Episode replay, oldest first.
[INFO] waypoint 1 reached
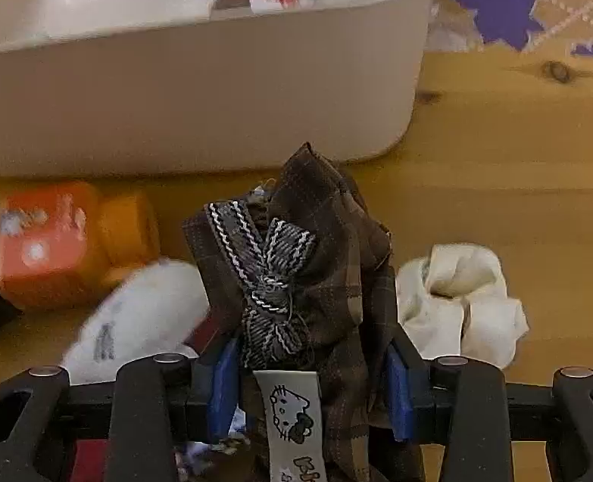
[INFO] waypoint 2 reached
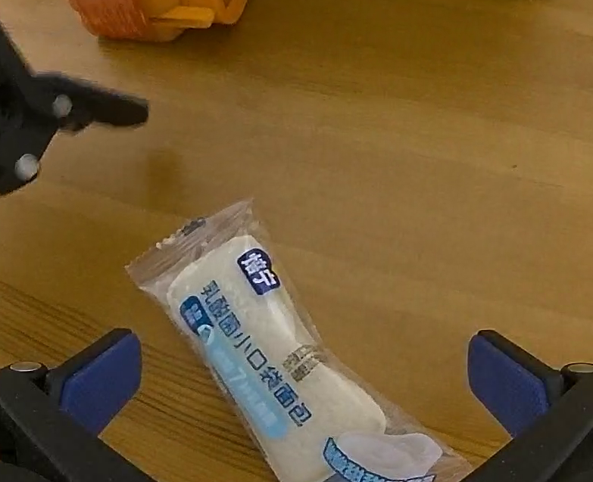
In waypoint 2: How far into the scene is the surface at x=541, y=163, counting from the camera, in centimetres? 19.6
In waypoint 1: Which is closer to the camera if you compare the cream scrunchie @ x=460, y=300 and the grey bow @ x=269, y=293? grey bow
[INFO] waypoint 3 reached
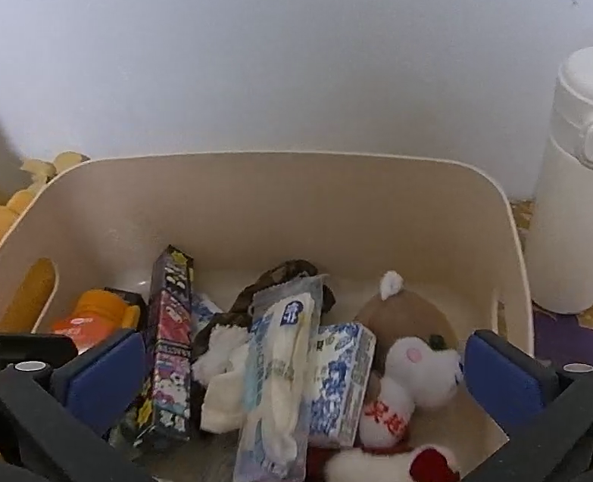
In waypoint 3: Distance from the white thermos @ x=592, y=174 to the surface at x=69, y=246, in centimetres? 32.1
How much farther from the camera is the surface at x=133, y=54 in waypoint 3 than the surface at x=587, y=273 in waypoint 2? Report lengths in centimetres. 18.5
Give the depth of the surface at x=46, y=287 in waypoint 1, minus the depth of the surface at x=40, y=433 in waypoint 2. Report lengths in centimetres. 15.7
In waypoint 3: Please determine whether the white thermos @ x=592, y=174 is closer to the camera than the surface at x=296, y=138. yes
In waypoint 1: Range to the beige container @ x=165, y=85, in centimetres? 20.8
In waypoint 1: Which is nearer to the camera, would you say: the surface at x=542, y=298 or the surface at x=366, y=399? surface at x=366, y=399
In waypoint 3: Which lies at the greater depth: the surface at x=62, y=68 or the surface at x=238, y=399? surface at x=62, y=68
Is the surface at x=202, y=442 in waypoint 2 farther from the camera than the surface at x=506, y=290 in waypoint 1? no
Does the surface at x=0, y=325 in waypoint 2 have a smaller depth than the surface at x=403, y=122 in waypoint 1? yes
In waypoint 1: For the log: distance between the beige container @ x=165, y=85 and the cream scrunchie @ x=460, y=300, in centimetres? 15.1
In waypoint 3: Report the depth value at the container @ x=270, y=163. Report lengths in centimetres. 31.2
